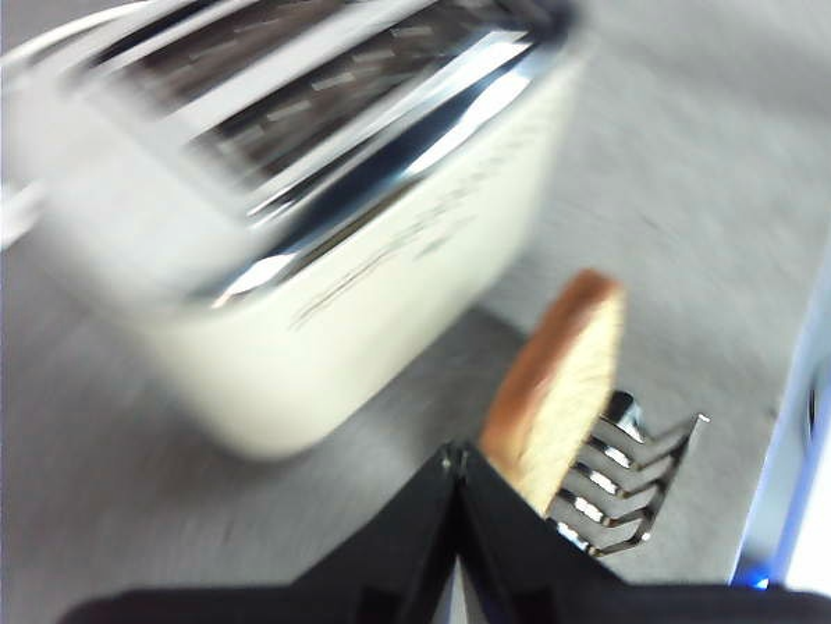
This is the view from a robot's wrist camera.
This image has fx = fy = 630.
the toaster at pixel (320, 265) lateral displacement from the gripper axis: 5.2 centimetres left
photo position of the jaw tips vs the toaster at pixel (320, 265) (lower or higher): lower
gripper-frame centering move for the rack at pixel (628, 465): 10.3 centimetres right, then 13.6 centimetres down
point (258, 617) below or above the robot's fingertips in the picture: below
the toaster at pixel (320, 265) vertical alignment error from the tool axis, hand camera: 1.3 centimetres up
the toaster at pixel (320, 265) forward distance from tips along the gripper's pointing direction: 12.6 centimetres
